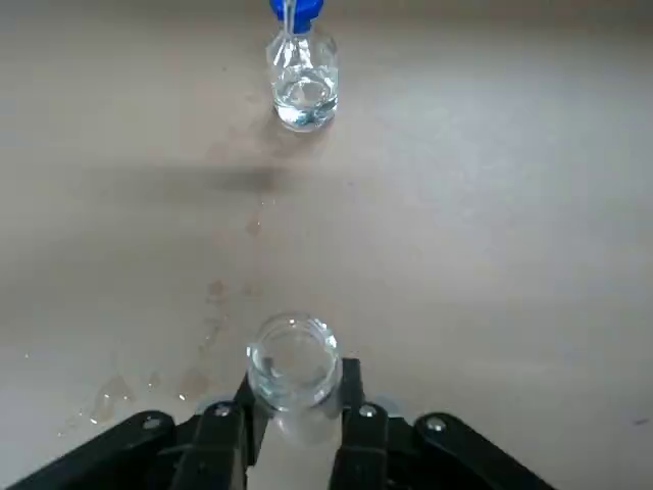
Now find how far the bottle at (298, 78) is from the point at (520, 402). Answer: approx 28.7 centimeters
Along the viewing direction, how far away is the bottle at (298, 78)? Answer: Somewhere near 31.5 centimeters.
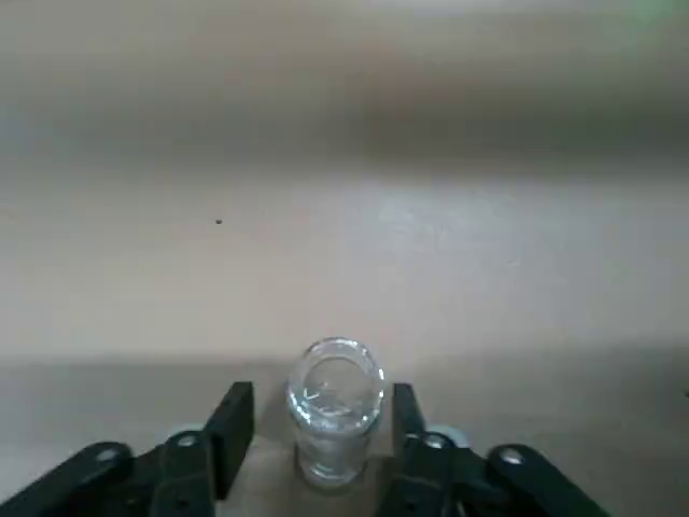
Now find how far the point at (539, 352) is from the sample vial at (334, 413). Answer: approx 10.8 centimeters
Along the viewing direction, how far away is the sample vial at (334, 413)? Answer: Somewhere near 12.2 centimeters.
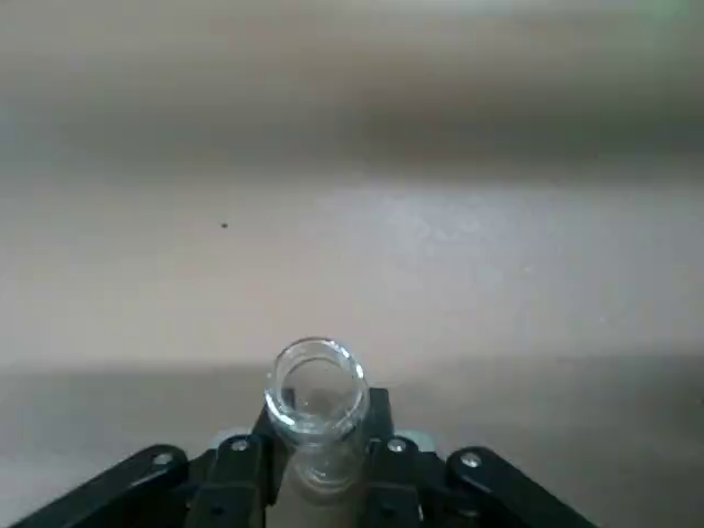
Now find how far the point at (452, 223) is from the sample vial at (317, 389). Answer: approx 12.5 centimeters
Along the viewing direction, how far away is the point at (558, 320)? Answer: Somewhere near 19.3 centimeters.
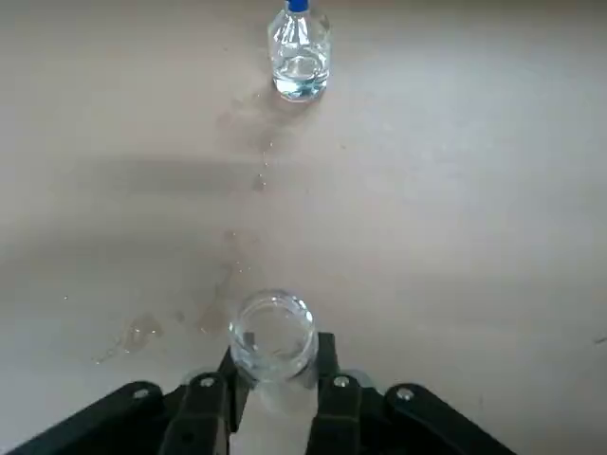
Now find how far the vial at (273, 334) is from the point at (468, 166). Answer: approx 27.9 centimeters
Along the viewing direction, how far away is the point at (468, 166)? Answer: Somewhere near 33.5 centimeters.
